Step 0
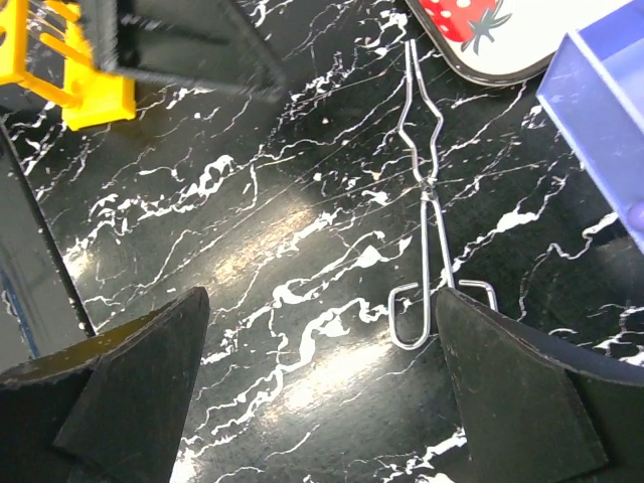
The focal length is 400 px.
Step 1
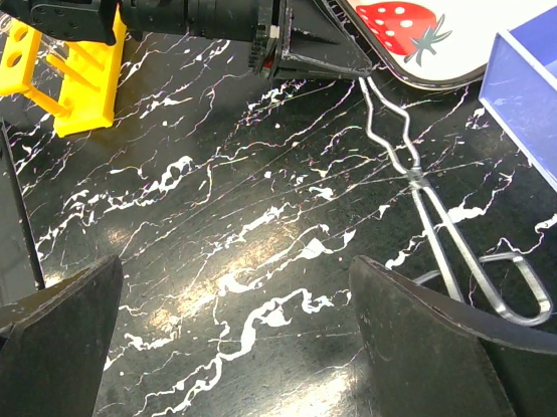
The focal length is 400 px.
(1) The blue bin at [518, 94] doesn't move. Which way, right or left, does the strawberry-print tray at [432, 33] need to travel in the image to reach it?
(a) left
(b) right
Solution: b
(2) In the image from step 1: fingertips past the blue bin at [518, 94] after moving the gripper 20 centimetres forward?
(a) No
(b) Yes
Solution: b
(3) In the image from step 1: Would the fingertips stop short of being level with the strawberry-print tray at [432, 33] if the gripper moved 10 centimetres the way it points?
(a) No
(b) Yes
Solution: b
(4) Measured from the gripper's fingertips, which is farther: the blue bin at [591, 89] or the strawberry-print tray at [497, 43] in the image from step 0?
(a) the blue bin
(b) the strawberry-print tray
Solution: b
